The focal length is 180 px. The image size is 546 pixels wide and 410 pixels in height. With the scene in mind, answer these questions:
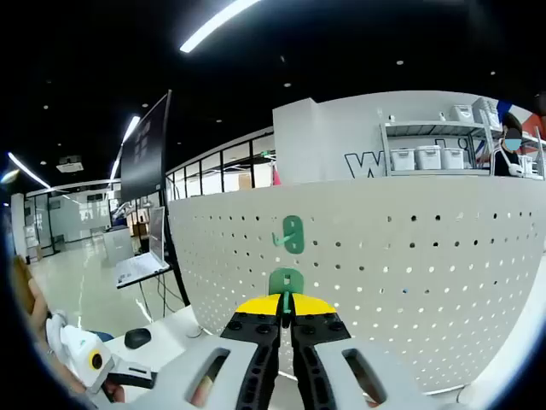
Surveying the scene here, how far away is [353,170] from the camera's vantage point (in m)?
2.450

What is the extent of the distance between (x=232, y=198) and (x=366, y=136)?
8.517 feet

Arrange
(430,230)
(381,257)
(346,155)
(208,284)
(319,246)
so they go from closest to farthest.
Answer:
1. (430,230)
2. (381,257)
3. (319,246)
4. (208,284)
5. (346,155)

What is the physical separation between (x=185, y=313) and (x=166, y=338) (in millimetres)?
143

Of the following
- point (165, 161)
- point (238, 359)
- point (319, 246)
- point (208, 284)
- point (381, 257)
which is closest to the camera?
point (238, 359)

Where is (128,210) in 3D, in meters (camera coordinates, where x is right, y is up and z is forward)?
(-3.724, -0.012, 3.152)

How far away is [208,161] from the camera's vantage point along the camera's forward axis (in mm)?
4541

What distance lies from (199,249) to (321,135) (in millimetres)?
2660

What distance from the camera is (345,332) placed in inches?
2.59

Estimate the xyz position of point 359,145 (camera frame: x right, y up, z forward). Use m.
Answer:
(1.103, 0.930, 2.333)

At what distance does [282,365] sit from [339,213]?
313mm

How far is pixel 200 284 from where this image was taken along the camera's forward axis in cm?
34.9

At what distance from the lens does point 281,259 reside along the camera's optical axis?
0.720 feet

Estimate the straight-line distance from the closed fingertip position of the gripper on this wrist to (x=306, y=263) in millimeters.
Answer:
76

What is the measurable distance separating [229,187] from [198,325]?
4.141 m

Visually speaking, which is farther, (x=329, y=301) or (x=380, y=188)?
(x=329, y=301)

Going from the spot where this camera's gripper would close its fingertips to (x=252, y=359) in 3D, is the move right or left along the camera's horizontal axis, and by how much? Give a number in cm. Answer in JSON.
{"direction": "left", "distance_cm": 2.2}

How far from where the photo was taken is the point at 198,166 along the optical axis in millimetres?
4748

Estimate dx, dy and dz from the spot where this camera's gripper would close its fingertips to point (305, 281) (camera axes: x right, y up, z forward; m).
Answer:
(0.016, -0.031, 0.077)

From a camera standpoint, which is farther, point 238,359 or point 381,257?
point 381,257

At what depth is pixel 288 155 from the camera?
2762 mm

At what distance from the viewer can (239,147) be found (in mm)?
3952

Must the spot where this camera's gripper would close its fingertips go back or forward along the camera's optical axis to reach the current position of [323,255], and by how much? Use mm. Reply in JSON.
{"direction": "forward", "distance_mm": 62}

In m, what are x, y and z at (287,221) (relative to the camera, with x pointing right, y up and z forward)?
(0.004, -0.013, 0.208)

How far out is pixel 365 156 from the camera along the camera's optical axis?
7.642 feet

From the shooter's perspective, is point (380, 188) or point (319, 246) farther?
point (319, 246)

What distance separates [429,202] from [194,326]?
61.3cm
